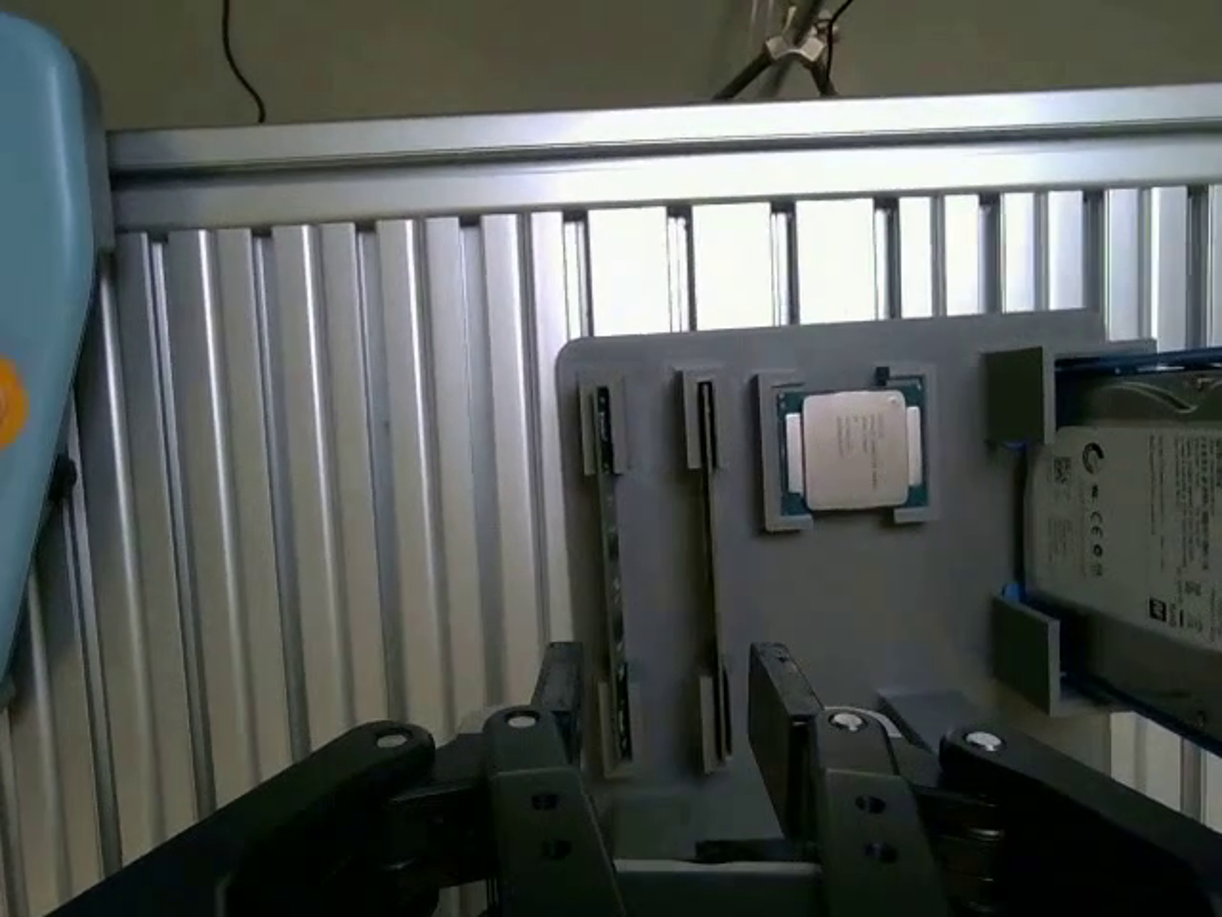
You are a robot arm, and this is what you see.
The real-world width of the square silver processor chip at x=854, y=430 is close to 3.8 centimeters.
